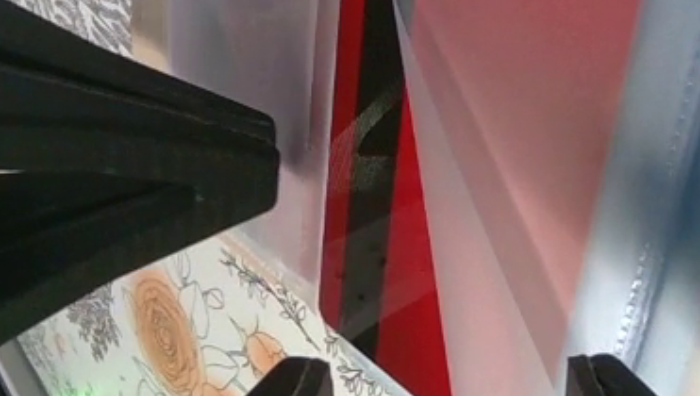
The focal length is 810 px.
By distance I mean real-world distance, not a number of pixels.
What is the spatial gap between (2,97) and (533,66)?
0.253 ft

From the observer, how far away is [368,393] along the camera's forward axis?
0.177m

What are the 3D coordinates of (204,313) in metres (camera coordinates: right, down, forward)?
(-0.038, 0.030, 0.228)

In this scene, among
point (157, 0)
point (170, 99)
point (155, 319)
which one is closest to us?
point (170, 99)

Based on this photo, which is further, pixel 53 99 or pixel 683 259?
pixel 53 99

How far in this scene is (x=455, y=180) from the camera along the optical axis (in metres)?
0.122

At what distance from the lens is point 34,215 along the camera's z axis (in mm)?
156

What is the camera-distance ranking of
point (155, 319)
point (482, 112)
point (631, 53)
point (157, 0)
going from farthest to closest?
1. point (155, 319)
2. point (157, 0)
3. point (482, 112)
4. point (631, 53)

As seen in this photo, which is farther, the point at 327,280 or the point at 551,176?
the point at 327,280

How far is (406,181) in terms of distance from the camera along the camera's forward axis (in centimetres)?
13.2

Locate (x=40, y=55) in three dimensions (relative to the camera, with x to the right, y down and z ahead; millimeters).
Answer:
(-49, -23, 135)

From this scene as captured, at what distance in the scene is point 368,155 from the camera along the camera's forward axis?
0.138 metres

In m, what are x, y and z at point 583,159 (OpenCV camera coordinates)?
(0.031, -0.005, 0.103)

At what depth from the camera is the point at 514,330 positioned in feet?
0.400

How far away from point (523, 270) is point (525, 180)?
14 millimetres

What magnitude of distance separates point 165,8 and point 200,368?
0.104 meters

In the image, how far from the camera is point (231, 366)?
0.225 metres

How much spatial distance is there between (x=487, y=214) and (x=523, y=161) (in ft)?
0.037

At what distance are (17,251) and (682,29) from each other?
0.119m

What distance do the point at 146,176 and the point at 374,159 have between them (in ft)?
0.125

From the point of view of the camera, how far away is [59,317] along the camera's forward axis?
32.9cm

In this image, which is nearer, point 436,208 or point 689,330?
point 689,330

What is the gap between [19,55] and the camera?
0.134 metres
